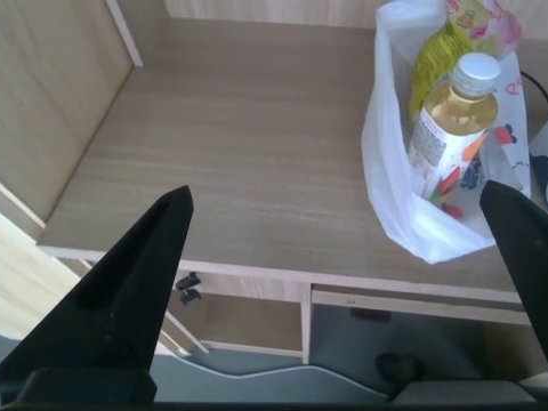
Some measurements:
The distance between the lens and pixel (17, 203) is 440 mm.
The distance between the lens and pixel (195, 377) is 1036 mm.
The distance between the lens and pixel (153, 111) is 573 mm.
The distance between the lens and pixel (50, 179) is 481 mm.
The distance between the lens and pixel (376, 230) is 442 mm.
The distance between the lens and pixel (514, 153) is 413 mm.
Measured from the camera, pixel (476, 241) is 337 mm away.
